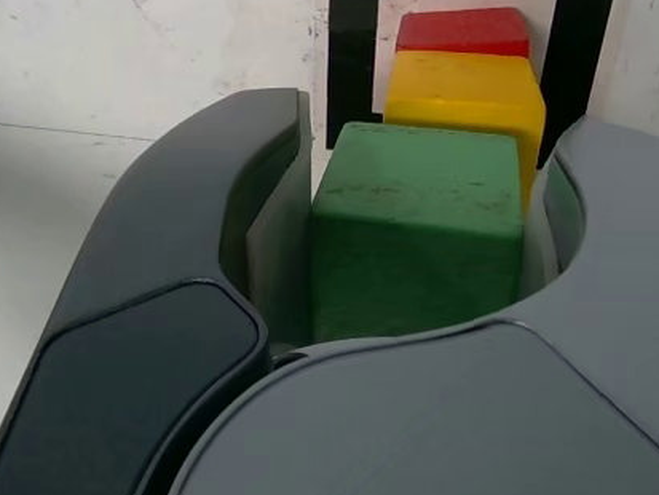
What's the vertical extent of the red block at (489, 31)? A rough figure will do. about 38 mm
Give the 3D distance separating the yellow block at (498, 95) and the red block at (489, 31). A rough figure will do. about 50 mm
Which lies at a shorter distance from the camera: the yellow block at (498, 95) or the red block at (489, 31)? the yellow block
